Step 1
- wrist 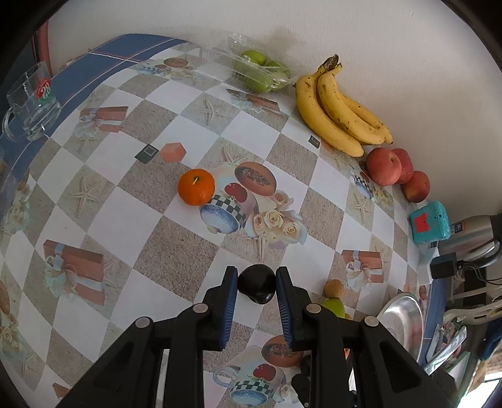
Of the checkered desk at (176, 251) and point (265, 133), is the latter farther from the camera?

yes

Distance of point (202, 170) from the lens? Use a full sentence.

The image puts point (202, 170) at a depth of 17.9 centimeters.

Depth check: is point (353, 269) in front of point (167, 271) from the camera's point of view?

no

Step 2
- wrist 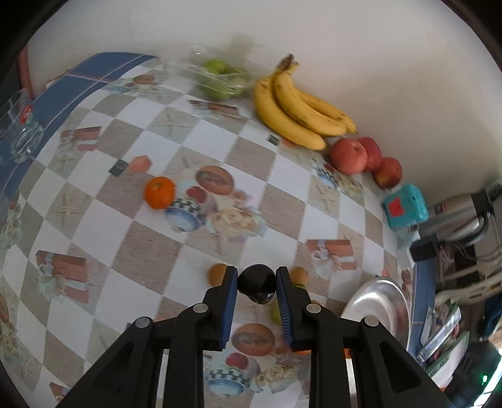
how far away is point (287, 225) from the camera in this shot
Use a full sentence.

Seen from the camera, point (287, 225) lies at a depth of 25.6 centimeters.

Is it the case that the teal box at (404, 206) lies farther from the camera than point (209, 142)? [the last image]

yes

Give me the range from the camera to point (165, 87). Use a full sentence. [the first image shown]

Judging by eye, point (165, 87) is 21.9 centimeters from the camera.

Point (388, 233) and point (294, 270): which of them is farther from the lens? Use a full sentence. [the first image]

Of the pair point (388, 233) and point (294, 270), the one farther out is point (388, 233).

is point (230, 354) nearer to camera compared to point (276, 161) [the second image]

yes

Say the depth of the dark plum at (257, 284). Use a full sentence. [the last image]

Measured from the camera, the dark plum at (257, 284) is 11.7 centimeters away.

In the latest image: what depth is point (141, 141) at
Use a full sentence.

Looking through the camera, point (141, 141) is about 22.1 centimeters away.

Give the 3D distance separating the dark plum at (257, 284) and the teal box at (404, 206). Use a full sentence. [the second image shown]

A straight line from the dark plum at (257, 284) to the teal box at (404, 206) would be 37.3 centimeters long.

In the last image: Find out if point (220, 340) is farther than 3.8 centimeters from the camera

yes

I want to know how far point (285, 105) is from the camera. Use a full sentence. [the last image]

The camera is separated from point (285, 105) by 28.3 centimeters.

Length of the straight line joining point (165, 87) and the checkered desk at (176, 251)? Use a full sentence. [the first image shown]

A string stretched from point (165, 87) to the checkered desk at (176, 251) would measure 24.5 centimeters.

